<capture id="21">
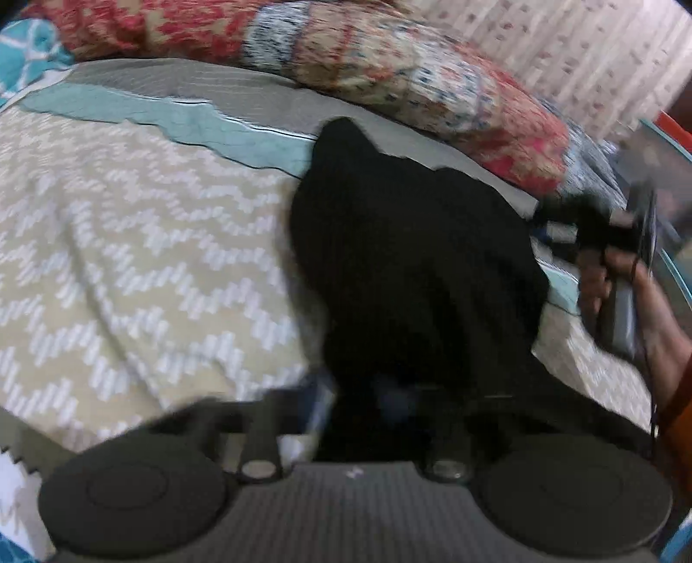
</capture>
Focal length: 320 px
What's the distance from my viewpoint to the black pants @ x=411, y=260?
~16 centimeters
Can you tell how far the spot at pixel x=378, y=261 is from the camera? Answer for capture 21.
~16 centimeters
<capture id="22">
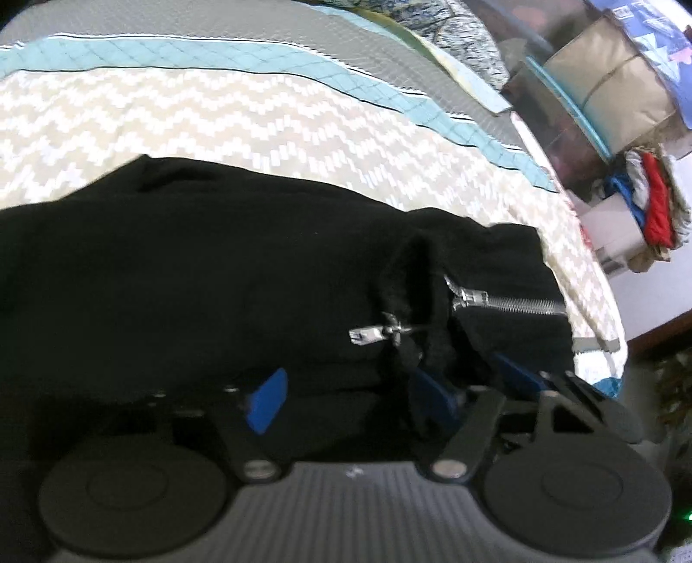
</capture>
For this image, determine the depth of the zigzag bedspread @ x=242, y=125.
~20 centimeters
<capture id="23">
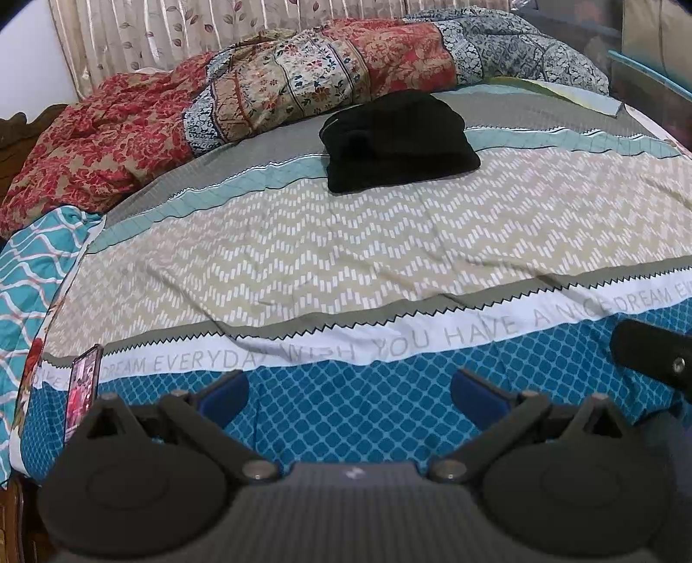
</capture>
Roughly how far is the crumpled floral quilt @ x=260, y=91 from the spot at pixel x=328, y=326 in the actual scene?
~58 centimeters
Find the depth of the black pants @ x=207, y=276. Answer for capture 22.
~14 centimeters
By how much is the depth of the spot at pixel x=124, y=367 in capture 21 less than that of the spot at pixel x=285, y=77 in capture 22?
14 centimeters
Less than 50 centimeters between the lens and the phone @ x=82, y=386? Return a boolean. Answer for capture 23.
true
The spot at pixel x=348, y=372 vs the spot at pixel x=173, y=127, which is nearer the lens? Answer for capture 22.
the spot at pixel x=348, y=372
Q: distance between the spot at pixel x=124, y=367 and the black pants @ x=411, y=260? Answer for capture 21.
~15 centimeters
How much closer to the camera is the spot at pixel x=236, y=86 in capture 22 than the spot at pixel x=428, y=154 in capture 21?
20 centimeters
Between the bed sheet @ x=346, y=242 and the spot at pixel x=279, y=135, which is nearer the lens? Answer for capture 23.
the bed sheet @ x=346, y=242
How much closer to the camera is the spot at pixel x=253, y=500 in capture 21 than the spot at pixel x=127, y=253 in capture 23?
41 centimeters
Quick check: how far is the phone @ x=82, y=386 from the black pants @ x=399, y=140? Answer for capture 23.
~52 centimeters
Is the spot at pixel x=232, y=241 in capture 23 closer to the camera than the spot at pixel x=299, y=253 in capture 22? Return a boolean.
false
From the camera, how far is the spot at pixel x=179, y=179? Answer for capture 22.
~15 centimeters
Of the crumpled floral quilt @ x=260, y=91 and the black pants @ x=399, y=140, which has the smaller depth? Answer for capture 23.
the black pants
